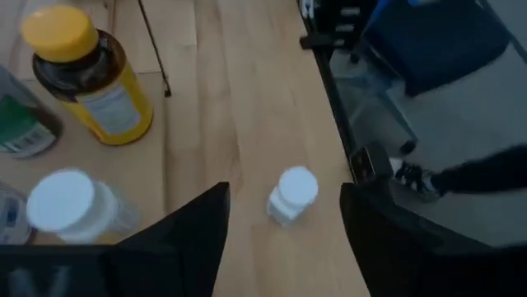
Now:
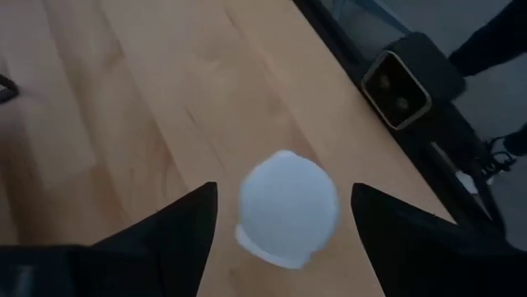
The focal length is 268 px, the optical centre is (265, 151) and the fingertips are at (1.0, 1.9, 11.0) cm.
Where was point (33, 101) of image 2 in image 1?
[176, 101]
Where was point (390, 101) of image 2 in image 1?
[359, 170]
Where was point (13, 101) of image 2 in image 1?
[167, 98]
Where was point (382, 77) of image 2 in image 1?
[359, 157]
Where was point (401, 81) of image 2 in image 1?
[366, 162]
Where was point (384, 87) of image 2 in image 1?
[359, 162]
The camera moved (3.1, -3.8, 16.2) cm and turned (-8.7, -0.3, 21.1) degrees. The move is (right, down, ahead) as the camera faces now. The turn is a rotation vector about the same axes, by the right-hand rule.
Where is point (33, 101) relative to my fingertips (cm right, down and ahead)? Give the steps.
Same point in image 1: (176, 101)
Lens distortion: small
Corrected for the turn = (176, 101) rotated by (8.7, 0.3, -21.1) degrees = (155, 95)
Disparity in x = 155 - 33 = 122 px
Pixels from centre = 155 - 265 = -110 px
Depth = (focal length * move right - pixels from centre * move ahead) / disparity = (268 * 3.1 - (-110) * 16.2) / 122 = (830.8 - (-1782)) / 122 = 2612.8 / 122 = 21.4 cm
Right of the camera ≈ -18.8 cm
Down from the camera ≈ -4.0 cm
From the fingertips = (right, down, depth) - fingertips = (-18.8, -4.0, 21.4) - (1.0, 1.9, 11.0) = (-19.8, -5.9, 10.4) cm
Between the fingers? no
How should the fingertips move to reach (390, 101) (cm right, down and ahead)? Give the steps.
Same point in image 1: (359, 170)
Lens distortion: small
Corrected for the turn = (359, 170) rotated by (8.7, 0.3, -21.1) degrees = (355, 94)
Disparity in x = 355 - 390 = -35 px
Pixels from centre = 355 - 265 = 90 px
Depth = (focal length * move right - pixels from centre * move ahead) / disparity = (268 * 3.1 - 90 * 16.2) / (-35) = (830.8 - 1458) / (-35) = -627.2 / (-35) = 17.9 cm
Right of the camera = (x - centre x) * depth / focal length = (390 - 265) * 17.9 / 268 = 8.3 cm
Down from the camera = (y - centre y) * depth / focal length = (101 - 151) * 17.9 / 268 = -3.3 cm
From the fingertips = (right, down, depth) - fingertips = (8.3, -3.3, 17.9) - (1.0, 1.9, 11.0) = (7.3, -5.2, 6.9) cm
Between the fingers? no
